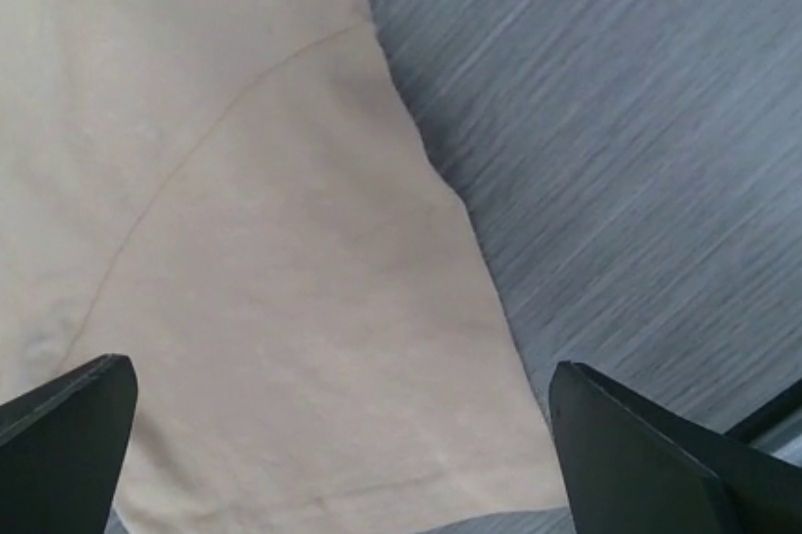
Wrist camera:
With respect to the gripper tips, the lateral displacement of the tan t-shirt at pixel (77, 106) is four inches to the left.
